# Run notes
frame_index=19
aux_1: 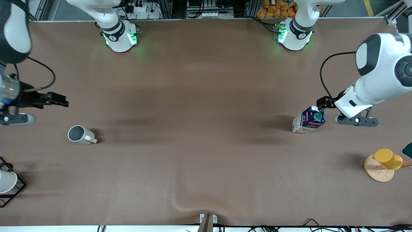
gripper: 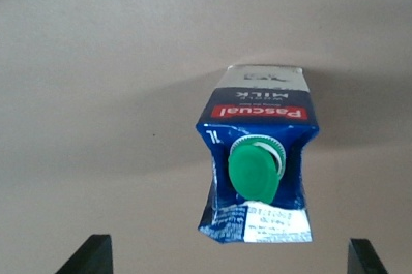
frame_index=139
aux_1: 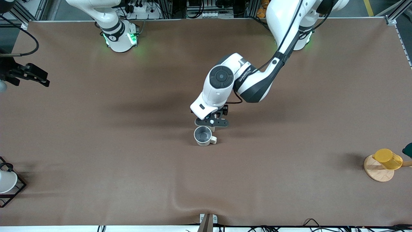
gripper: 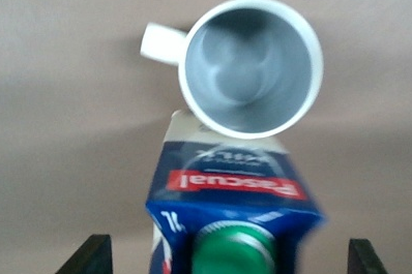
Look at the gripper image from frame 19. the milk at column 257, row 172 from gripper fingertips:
2.1 inches
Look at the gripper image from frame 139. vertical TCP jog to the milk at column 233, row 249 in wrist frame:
Up by 0.3 inches
